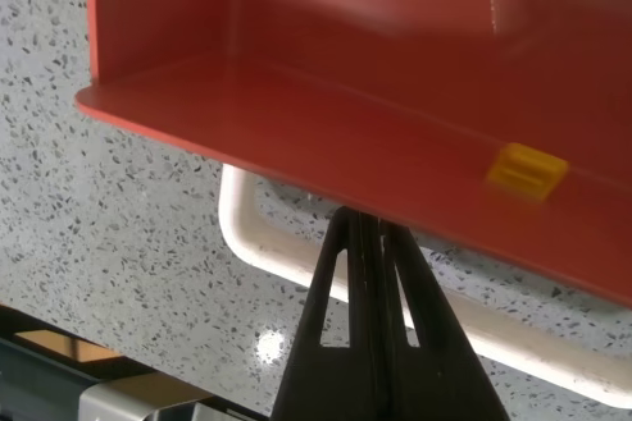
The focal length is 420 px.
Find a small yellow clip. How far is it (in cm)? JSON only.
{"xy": [519, 172], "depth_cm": 9.9}
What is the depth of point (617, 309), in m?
0.149
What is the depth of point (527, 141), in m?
0.124
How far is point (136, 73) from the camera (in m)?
0.100
